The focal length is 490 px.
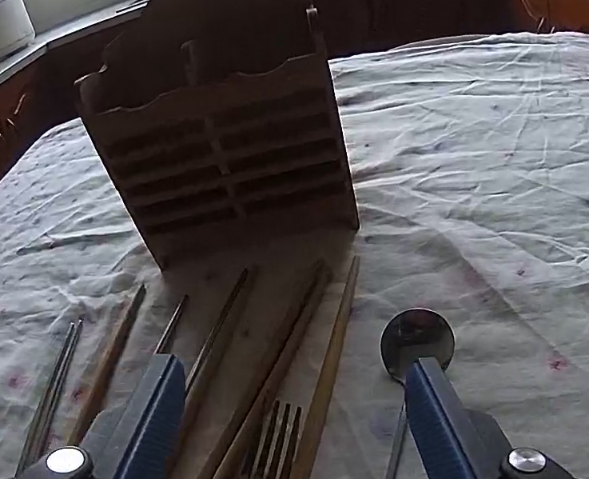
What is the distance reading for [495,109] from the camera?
0.398 m

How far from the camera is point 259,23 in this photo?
0.293 meters

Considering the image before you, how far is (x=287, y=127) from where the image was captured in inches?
10.87

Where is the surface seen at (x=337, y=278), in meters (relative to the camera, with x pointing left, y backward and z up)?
(-0.025, -0.282, -0.022)

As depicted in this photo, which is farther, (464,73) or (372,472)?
(464,73)

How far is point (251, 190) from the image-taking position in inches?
11.83

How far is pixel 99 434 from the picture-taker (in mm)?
83

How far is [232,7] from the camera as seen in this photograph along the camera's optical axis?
0.946 feet

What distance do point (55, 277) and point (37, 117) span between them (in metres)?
1.295

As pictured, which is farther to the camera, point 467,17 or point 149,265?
point 467,17

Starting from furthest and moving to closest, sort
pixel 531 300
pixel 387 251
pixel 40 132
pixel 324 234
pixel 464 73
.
pixel 40 132 → pixel 464 73 → pixel 324 234 → pixel 387 251 → pixel 531 300

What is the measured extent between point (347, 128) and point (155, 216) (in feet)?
0.658

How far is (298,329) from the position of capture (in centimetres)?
25.5

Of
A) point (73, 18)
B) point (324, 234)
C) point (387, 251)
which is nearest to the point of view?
point (387, 251)

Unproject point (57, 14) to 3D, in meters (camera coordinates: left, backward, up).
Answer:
(1.106, -1.935, 1.047)

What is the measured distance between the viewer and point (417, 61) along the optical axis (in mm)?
515

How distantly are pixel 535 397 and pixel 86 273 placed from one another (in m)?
0.307

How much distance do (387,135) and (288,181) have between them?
0.142m

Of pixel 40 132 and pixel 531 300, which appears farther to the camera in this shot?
pixel 40 132

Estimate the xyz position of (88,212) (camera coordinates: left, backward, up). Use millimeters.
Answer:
(189, -424, 25)

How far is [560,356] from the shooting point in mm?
201

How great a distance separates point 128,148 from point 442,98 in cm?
29.2

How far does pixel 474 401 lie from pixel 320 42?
0.633 ft
